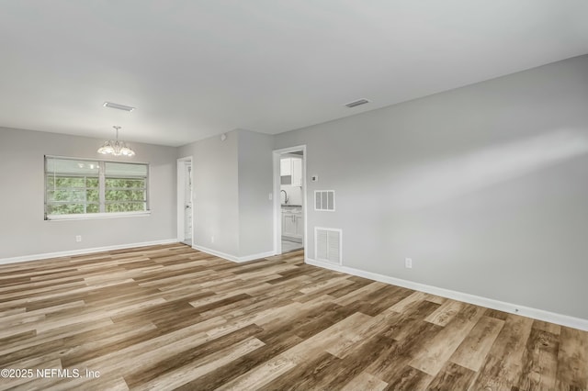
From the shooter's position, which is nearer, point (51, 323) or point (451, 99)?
point (51, 323)

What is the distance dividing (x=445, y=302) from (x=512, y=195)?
1433mm

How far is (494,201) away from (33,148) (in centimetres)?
786

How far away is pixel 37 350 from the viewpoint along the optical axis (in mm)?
2340

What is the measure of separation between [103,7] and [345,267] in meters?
4.24

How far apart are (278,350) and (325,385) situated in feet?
1.79

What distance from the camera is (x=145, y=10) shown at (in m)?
1.89

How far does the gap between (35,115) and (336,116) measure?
4.79 metres

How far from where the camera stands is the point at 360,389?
6.06 ft

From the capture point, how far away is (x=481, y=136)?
10.4 feet

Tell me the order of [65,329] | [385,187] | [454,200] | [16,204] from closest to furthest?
[65,329] → [454,200] → [385,187] → [16,204]

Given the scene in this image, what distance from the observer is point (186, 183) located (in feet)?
24.9

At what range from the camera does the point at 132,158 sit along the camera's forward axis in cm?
663

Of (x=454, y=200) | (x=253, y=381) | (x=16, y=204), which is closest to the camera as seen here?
(x=253, y=381)

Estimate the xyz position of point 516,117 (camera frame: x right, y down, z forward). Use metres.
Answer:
(2.39, -0.83, 2.95)

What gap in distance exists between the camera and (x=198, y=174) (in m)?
6.43

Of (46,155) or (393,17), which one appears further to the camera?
(46,155)

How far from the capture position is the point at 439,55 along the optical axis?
8.46 ft

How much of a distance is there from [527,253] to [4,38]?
516cm

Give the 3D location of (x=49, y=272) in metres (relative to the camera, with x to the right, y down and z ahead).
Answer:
(-4.14, 1.30, 4.65)

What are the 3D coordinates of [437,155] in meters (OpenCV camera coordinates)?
(1.83, -0.51, 3.50)

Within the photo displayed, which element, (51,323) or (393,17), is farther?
(51,323)

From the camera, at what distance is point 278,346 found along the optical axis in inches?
93.3
